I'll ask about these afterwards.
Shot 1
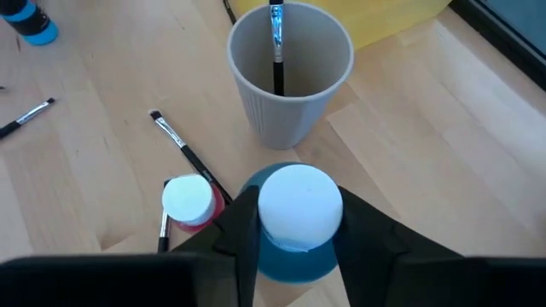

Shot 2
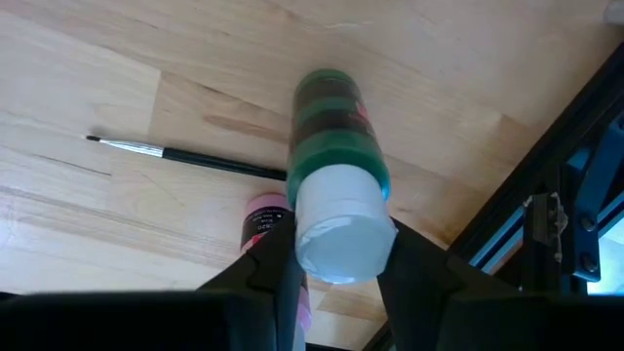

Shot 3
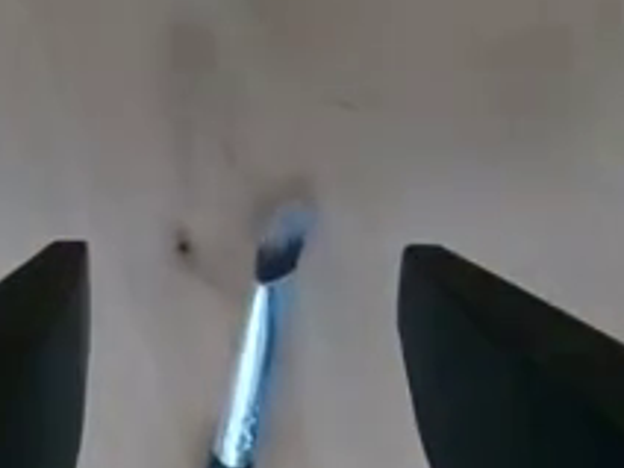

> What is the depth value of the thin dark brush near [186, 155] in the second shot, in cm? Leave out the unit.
16.8
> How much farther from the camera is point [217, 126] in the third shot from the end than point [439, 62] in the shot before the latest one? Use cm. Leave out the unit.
11.8
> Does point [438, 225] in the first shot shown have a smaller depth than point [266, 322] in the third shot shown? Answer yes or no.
No.
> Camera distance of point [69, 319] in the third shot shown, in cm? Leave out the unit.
8.7
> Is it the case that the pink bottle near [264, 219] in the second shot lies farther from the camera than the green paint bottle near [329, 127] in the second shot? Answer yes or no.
Yes.
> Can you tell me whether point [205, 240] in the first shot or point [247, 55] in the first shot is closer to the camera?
point [205, 240] in the first shot
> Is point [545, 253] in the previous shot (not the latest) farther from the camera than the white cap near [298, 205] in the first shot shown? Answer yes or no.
Yes.
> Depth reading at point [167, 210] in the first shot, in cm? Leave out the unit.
14.7
